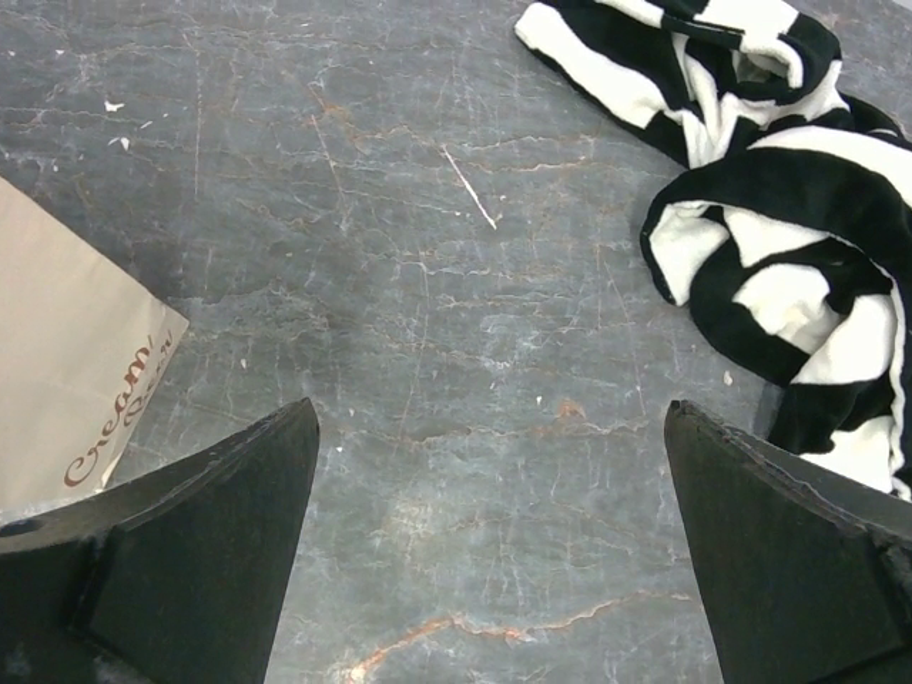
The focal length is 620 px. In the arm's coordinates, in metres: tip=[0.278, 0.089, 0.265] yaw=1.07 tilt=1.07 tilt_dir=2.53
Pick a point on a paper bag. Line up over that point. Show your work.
Paper bag: pixel (36, 338)
Going straight down, the gripper lands at: (414, 436)
Gap right in the image ≈ -0.152 m
Gap up in the image ≈ 0.033 m
Image right, in the arm's axes = (cos(yaw), sin(yaw)) = (cos(1.07), sin(1.07)) = (0.480, 0.877)
Image up, in the arm's axes = (-sin(yaw), cos(yaw)) = (-0.877, 0.480)
Move = gap right · image right + gap up · image up = -0.152 · (0.480, 0.877) + 0.033 · (-0.877, 0.480) = (-0.102, -0.117) m
New position = tip + move = (0.278, 0.089) + (-0.102, -0.117) = (0.176, -0.028) m
Distance to move = √((-0.102)² + (-0.117)²) = 0.155 m
Lined up to begin with (within 0.02 m)? 0.155 ≥ 0.02, so no
